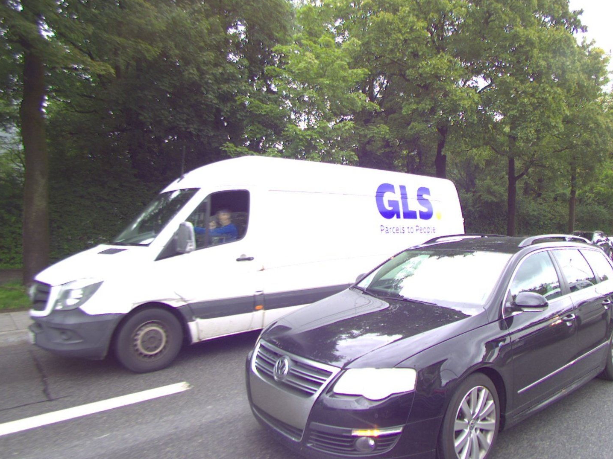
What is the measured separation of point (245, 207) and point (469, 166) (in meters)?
30.3

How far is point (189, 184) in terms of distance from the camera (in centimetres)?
576

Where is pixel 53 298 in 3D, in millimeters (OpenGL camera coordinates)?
(-2851, -750, -4993)

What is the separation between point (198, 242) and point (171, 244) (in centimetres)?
31

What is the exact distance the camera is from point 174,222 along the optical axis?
511cm

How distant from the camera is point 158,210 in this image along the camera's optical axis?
21.4 feet

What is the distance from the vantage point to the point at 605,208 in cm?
3624

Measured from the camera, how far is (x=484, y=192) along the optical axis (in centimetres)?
2917

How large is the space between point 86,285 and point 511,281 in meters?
4.31

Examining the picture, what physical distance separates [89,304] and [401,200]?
4988 millimetres

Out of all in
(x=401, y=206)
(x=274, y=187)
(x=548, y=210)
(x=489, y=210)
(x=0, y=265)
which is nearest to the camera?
(x=274, y=187)

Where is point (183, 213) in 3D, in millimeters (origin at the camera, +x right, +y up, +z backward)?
(-1400, 175, -4968)

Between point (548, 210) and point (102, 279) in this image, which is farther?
point (548, 210)

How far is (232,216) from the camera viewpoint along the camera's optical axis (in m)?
5.74

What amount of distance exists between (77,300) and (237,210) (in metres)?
2.51

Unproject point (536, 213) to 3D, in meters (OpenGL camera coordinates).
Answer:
(18.71, 1.25, -33.37)

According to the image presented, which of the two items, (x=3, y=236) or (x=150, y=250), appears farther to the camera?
(x=3, y=236)

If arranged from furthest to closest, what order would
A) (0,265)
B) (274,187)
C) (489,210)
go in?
(489,210) > (0,265) > (274,187)

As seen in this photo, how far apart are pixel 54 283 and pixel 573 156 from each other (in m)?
25.2

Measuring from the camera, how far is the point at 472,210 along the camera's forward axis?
96.8 ft

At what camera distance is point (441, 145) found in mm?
17618

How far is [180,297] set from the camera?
493 centimetres

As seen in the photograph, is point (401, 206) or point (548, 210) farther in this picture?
point (548, 210)
